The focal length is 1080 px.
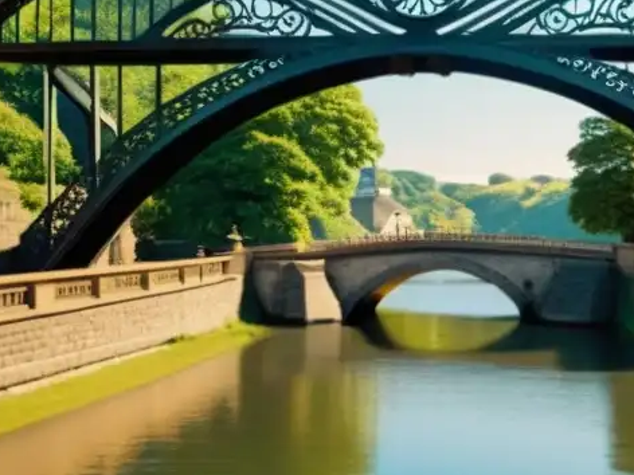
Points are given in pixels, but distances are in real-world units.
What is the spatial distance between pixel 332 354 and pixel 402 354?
8.67 ft

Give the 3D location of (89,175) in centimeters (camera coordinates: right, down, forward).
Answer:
(-785, -220, 3837)

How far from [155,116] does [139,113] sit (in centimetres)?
4200

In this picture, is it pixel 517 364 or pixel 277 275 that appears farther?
pixel 277 275

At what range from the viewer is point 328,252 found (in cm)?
4980

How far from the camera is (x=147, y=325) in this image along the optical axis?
109 ft

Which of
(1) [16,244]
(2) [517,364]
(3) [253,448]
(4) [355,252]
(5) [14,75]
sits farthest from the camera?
(5) [14,75]

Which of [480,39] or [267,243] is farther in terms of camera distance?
[267,243]

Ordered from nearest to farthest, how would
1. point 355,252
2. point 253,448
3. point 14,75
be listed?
1. point 253,448
2. point 355,252
3. point 14,75

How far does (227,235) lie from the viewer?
52846mm

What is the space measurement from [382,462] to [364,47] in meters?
18.8

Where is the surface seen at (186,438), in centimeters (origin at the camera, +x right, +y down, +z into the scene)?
(-251, 388, 2156)

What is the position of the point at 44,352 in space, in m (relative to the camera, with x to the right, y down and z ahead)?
(-6.16, 2.59, 25.56)

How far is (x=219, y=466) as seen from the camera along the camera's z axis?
19.1 meters

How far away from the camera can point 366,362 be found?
35957mm

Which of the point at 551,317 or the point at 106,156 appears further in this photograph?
the point at 551,317

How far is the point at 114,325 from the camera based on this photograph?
99.9 ft

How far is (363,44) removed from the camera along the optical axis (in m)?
35.5

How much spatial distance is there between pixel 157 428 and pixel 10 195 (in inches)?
908

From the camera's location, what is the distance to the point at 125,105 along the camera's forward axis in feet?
265

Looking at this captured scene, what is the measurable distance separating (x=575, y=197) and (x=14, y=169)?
3062cm

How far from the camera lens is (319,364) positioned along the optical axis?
3513 centimetres

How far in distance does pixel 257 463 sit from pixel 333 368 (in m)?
14.9
